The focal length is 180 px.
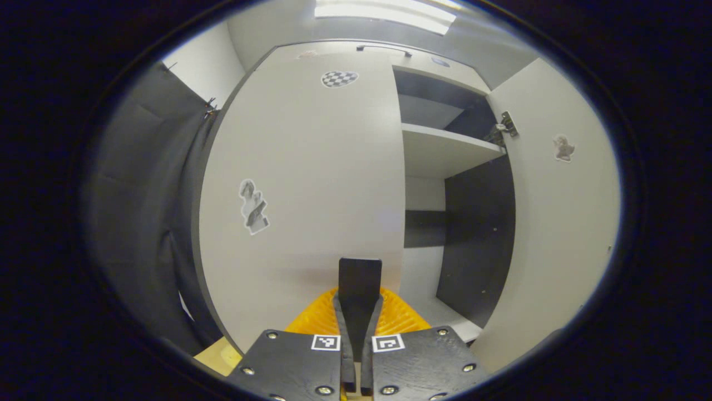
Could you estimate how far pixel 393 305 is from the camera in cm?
10.9

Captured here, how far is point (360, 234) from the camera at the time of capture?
173 mm

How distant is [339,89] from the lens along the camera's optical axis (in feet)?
0.640

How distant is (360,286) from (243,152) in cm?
21.2

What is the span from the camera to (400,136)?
186 mm

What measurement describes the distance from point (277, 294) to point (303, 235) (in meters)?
0.087

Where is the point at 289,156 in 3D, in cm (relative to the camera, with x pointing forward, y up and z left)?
(18.2, 5.9, 7.1)

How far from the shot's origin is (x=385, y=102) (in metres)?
0.193

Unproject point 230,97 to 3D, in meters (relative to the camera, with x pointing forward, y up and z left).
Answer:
(0.197, 0.209, 0.214)

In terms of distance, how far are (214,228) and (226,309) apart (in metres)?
0.135

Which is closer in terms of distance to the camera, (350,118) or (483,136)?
(350,118)

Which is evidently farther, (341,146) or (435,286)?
(435,286)

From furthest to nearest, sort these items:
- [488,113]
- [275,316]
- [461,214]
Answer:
1. [461,214]
2. [488,113]
3. [275,316]

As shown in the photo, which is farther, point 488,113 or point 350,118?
point 488,113

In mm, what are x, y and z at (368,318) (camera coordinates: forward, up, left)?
(111, -101, -11)

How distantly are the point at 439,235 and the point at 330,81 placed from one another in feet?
1.688

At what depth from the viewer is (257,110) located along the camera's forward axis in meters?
0.192

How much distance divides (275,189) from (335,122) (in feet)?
0.361

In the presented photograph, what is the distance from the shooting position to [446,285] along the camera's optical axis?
43.7cm

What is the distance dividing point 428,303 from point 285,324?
18.11 inches

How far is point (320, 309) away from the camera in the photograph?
0.104 metres

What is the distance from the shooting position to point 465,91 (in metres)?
0.257

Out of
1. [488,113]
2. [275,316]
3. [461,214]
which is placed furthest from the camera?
[461,214]
